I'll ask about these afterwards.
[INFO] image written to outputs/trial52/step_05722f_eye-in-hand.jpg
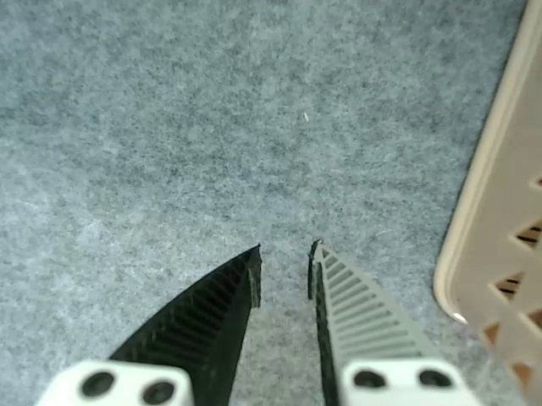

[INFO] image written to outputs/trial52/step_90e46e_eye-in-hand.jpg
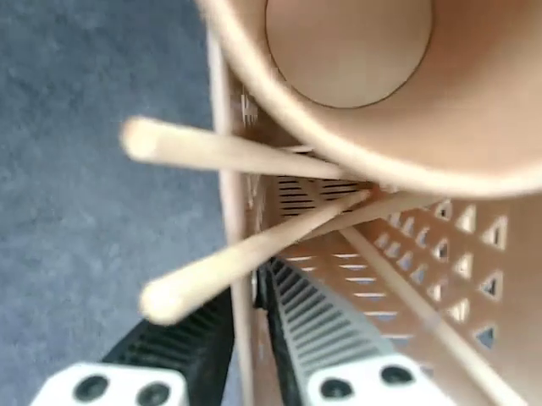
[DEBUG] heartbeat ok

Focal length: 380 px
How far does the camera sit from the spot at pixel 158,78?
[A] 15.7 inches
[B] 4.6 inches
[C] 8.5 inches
C
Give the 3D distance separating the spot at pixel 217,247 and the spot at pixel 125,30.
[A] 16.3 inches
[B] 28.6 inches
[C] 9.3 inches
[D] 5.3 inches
D
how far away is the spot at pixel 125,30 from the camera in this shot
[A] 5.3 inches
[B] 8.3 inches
B
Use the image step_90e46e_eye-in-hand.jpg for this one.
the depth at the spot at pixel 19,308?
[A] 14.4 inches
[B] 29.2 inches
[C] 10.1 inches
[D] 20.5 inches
C
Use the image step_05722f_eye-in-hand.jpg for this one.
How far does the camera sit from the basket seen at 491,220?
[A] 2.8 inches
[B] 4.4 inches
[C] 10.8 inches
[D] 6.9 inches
B
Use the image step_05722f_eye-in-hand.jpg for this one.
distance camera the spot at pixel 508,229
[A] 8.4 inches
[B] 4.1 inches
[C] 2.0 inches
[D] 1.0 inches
B
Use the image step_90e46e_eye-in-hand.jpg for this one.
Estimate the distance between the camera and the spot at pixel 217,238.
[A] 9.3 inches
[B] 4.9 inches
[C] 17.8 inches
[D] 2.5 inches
A
